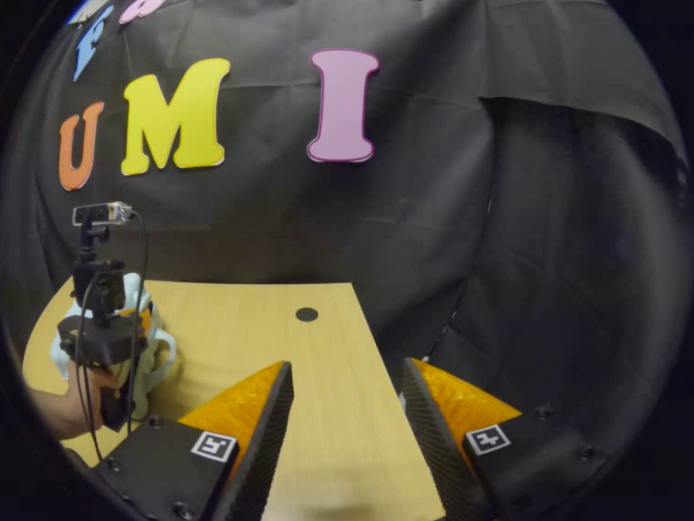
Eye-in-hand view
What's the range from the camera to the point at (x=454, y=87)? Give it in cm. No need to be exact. 68 cm
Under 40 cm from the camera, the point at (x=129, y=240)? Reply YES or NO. NO
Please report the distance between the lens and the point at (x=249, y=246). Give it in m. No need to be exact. 0.80 m
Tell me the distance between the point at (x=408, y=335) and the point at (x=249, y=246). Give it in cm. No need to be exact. 64 cm
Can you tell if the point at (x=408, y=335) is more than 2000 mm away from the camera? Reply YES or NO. NO
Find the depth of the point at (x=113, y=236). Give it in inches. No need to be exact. 27 in
